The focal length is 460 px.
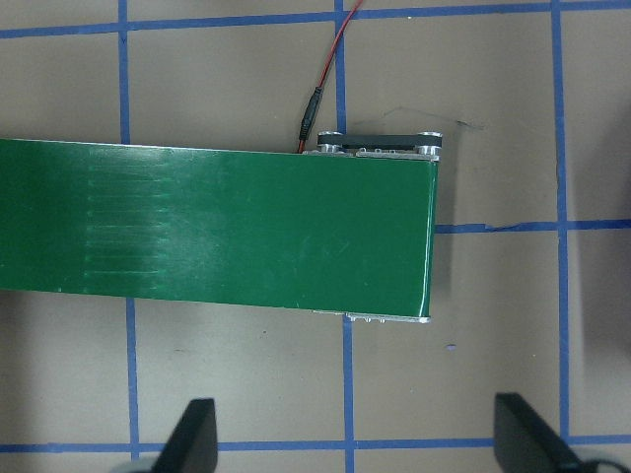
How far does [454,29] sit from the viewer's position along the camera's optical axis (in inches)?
19.78

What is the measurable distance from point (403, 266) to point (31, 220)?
0.369 meters

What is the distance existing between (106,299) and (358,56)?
1.295ft

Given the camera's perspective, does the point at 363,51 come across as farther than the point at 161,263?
Yes

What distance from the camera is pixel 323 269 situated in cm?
44.0

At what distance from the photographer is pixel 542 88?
502 millimetres

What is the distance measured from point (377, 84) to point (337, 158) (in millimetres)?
125

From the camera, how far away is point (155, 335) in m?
0.520

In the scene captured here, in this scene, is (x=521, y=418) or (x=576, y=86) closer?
(x=521, y=418)

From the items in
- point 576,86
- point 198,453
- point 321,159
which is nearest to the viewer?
point 198,453

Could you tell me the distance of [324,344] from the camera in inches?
20.30

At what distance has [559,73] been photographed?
0.501 m

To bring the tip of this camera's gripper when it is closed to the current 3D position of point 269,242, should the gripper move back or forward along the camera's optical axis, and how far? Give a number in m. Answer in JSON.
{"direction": "forward", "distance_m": 0.283}

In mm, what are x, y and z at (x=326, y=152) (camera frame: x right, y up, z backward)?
(5, 82, -458)

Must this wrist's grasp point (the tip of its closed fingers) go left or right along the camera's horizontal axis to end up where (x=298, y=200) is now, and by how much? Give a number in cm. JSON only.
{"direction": "left", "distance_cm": 3.3}

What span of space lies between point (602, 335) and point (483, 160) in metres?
0.238

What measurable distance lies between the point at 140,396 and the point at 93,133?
305 millimetres

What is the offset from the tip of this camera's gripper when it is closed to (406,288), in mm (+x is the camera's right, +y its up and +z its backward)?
(71, 8, -278)

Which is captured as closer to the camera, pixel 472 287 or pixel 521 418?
pixel 521 418

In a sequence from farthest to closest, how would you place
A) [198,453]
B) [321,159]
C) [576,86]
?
[576,86] → [321,159] → [198,453]

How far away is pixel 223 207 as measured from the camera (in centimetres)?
44.3

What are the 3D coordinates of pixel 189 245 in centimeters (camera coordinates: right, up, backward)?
(-12.8, -1.2, -44.4)

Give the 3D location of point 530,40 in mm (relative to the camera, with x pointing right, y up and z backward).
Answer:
(231, 213, -501)

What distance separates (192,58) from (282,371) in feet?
1.203

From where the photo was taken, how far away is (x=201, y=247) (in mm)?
444

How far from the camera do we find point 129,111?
20.19 inches

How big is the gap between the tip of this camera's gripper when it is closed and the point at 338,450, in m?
0.405
